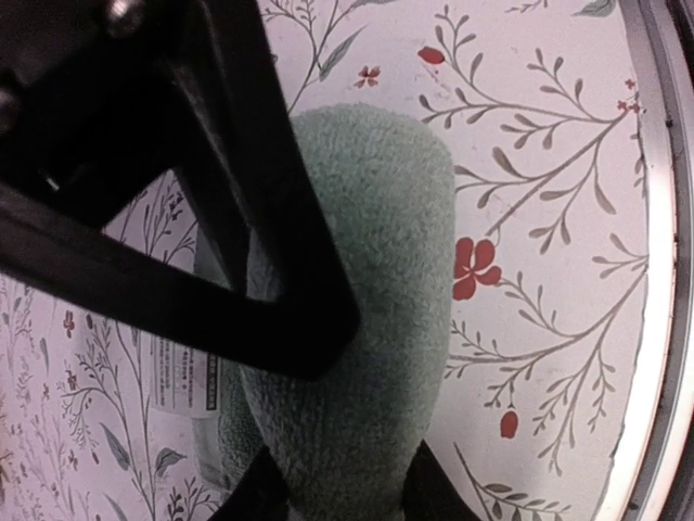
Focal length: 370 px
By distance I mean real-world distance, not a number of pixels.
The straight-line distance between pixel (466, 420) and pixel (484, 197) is 68 mm.
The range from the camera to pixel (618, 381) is 84 mm.
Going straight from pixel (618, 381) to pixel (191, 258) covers 163 mm.
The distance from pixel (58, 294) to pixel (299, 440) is 51 mm.
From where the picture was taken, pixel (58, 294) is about 35 mm away.
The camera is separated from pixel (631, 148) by 91 mm.
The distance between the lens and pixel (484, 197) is 108 mm.
